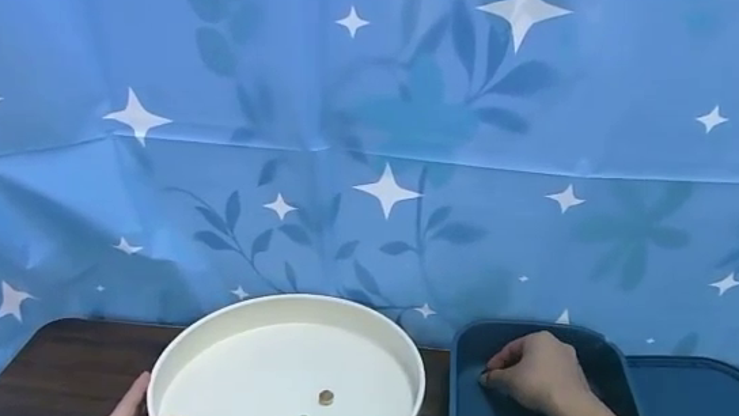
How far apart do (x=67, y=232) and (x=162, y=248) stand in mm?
90

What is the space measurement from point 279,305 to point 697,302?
422 millimetres

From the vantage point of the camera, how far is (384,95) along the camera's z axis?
536 millimetres

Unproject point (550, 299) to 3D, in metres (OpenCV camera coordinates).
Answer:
(0.181, 0.102, 0.632)

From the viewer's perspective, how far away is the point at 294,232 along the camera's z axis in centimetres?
64.3

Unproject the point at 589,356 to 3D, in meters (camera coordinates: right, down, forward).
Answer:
(0.220, 0.165, 0.625)

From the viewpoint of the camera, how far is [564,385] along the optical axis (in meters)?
0.498

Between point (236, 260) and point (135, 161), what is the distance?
156mm

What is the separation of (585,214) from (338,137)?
231 mm

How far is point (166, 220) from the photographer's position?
649mm

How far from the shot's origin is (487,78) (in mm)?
510

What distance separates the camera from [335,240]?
644mm

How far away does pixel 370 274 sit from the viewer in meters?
0.662

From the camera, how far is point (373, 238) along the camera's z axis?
0.634 meters

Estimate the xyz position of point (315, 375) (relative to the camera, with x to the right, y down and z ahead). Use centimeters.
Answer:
(-5.4, 18.5, 62.2)

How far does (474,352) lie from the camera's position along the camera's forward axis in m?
0.655
